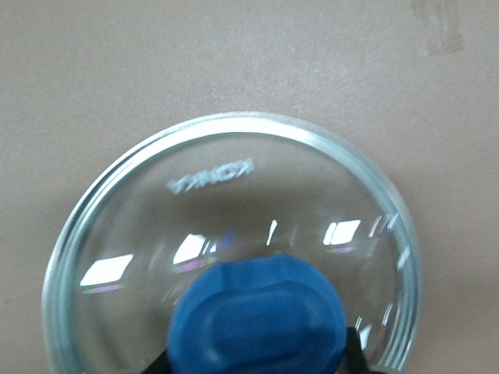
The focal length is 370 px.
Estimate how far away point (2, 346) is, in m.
0.183
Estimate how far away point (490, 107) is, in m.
0.182
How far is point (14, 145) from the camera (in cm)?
16.8
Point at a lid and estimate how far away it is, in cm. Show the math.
Location: (231, 187)
Endpoints: (51, 260), (413, 233)
Span in pixels = √((413 - 51)² + (260 - 233)²) = 363 px
Physical span ≈ 17.7 cm
Depth = focal length × physical span / span in pixels = 370 × 17.7 / 363 = 18.0 cm
